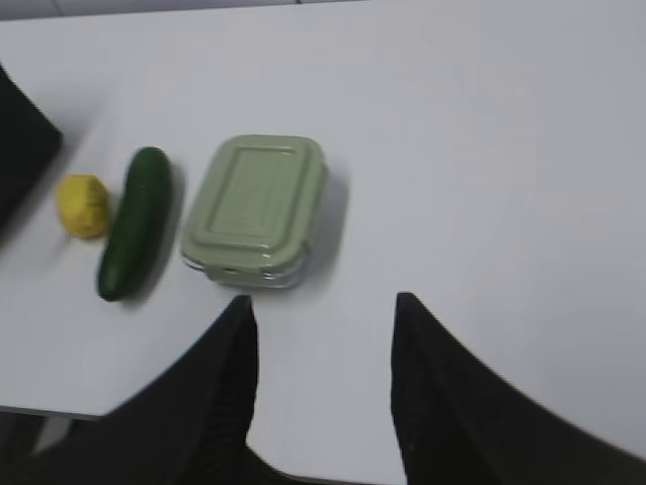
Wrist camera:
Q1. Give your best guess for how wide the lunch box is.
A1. 10.3 centimetres

